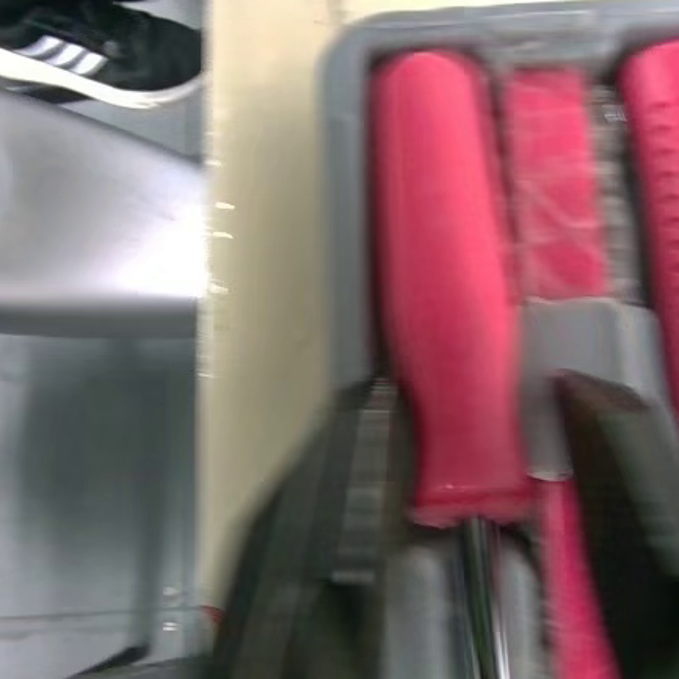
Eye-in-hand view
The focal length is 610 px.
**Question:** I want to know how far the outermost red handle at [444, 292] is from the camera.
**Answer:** Approx. 0.100 m

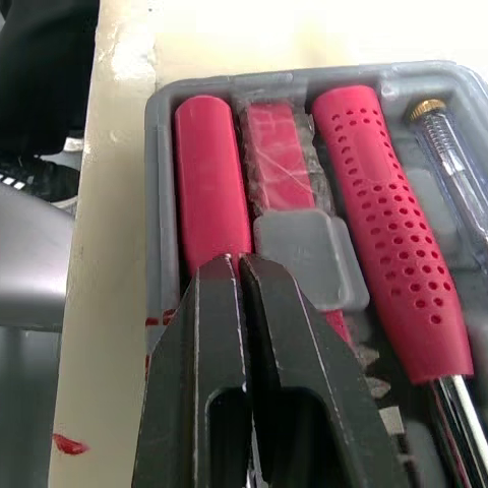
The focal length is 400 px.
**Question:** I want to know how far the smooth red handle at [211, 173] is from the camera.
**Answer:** Approx. 0.113 m

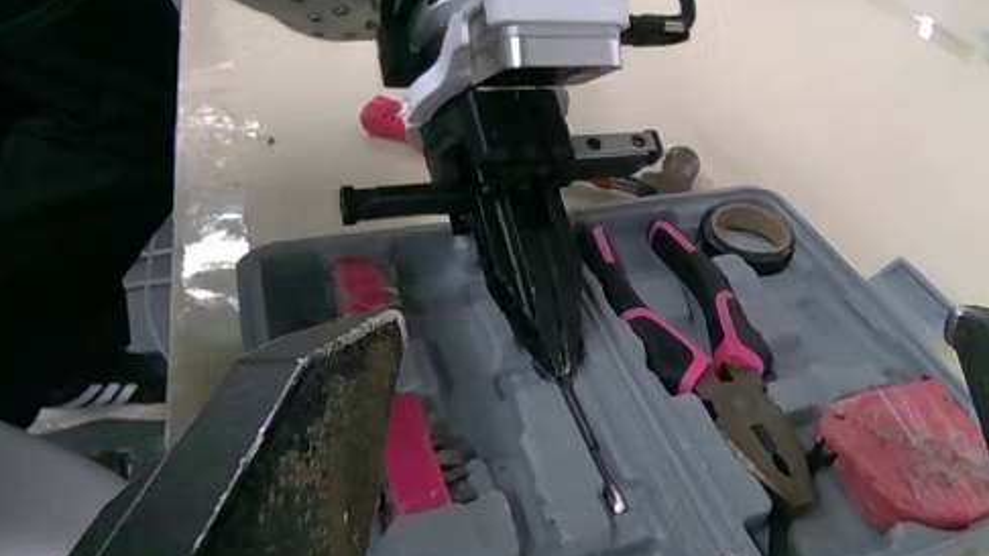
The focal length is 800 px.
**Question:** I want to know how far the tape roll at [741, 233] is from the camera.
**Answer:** Approx. 0.353 m

